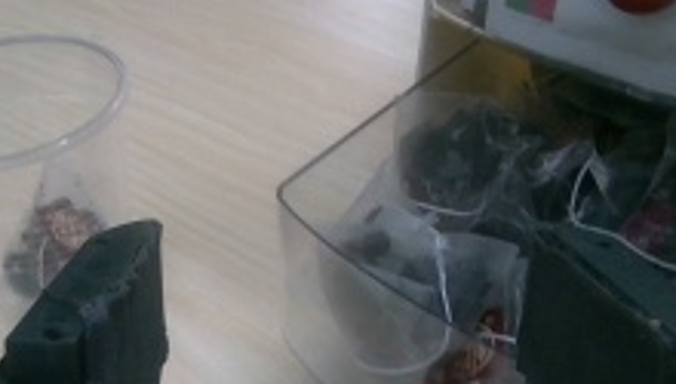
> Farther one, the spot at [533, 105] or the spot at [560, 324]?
the spot at [533, 105]
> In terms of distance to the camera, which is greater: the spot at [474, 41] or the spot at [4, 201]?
the spot at [474, 41]
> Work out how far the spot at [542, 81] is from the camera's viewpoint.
8.9 inches
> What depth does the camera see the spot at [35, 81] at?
8.4 inches
